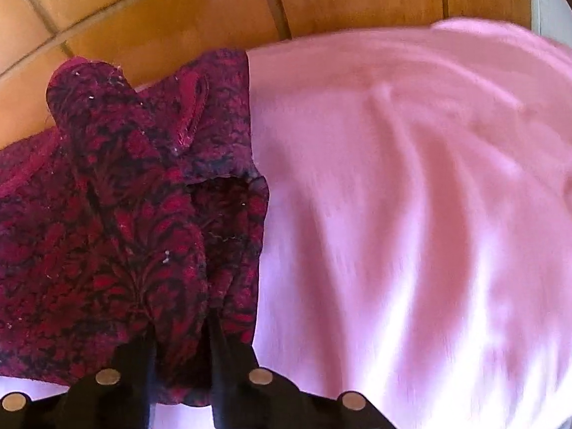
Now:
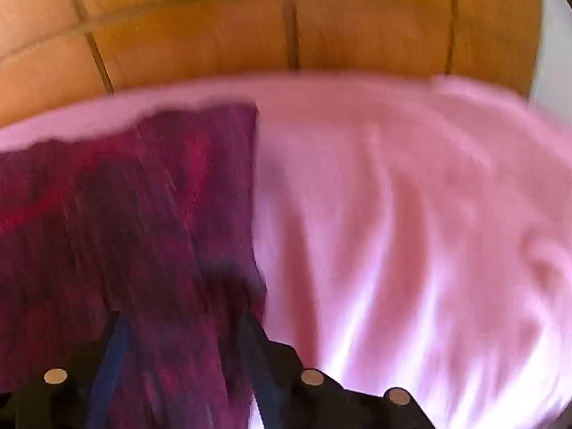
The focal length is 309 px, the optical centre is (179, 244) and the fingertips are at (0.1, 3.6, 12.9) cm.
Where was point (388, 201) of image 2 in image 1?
[413, 163]
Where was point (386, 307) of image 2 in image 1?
[428, 304]
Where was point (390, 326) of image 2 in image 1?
[435, 328]
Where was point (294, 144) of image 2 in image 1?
[295, 113]
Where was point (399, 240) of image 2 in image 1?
[432, 211]
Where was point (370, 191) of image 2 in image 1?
[390, 154]
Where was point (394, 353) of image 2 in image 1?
[443, 358]
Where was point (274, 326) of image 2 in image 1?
[293, 351]
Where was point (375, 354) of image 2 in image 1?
[419, 363]
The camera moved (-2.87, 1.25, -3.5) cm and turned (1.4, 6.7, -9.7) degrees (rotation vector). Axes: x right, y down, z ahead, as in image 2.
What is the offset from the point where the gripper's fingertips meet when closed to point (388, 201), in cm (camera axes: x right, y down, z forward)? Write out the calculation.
Same point in image 1: (413, 163)
Lens distortion: too large to triangulate
Estimated depth ~ 22.5 cm
Right of the camera ~ 18.5 cm
Down from the camera ~ -3.8 cm
Offset = (right, down, depth) - fingertips = (18.5, -3.8, 22.5) - (0.1, 3.6, 12.9) = (18.4, -7.4, 9.6) cm
Between the fingers? no
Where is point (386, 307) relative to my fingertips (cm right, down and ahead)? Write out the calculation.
Same point in image 1: (428, 304)
Lens distortion: too large to triangulate
Estimated depth ~ 17.0 cm
Right of the camera ~ 13.9 cm
Down from the camera ~ 4.2 cm
Offset = (right, down, depth) - fingertips = (13.9, 4.2, 17.0) - (0.1, 3.6, 12.9) = (13.8, 0.6, 4.1) cm
Between the fingers? no
